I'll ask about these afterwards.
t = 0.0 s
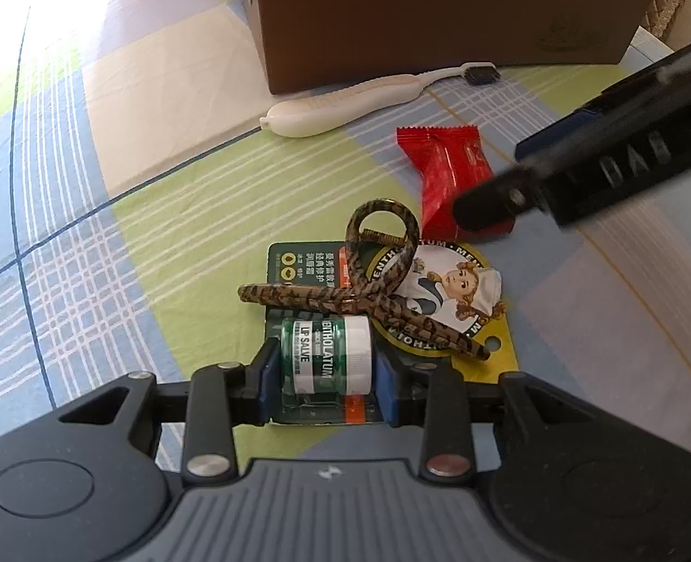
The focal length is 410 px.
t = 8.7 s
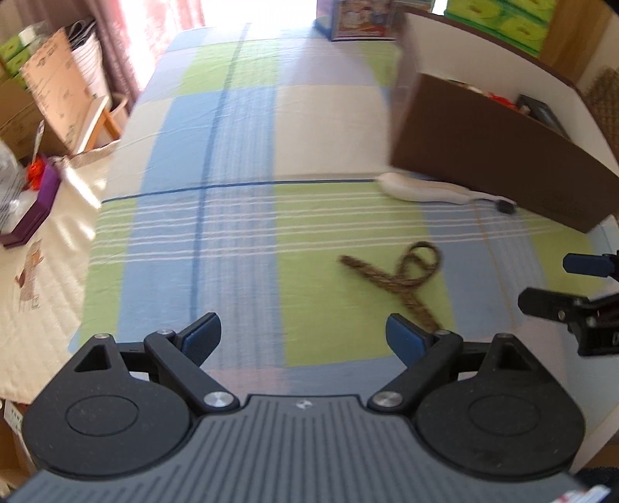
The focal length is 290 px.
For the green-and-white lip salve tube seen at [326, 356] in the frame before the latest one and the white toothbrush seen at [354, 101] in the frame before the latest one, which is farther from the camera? white toothbrush
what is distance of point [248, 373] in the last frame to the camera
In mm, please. 204
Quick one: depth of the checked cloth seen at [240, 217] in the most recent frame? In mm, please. 265
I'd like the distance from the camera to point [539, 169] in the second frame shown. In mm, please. 223
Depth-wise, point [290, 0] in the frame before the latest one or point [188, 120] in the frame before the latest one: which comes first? point [290, 0] in the frame before the latest one
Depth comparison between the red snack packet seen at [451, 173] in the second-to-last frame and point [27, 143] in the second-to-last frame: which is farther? point [27, 143] in the second-to-last frame
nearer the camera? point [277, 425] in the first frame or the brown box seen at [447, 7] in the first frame point [277, 425] in the first frame
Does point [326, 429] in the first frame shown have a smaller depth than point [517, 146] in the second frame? Yes.
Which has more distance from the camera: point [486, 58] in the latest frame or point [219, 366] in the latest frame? point [486, 58] in the latest frame
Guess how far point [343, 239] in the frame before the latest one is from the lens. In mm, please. 206
